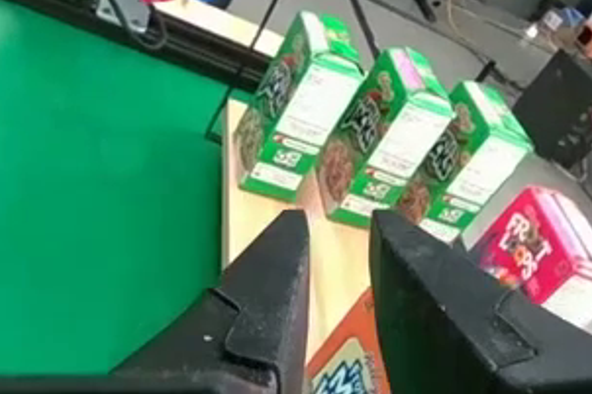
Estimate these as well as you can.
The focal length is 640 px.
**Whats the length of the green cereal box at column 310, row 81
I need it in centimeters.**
13.6 centimeters

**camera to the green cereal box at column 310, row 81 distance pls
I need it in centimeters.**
41.7 centimeters

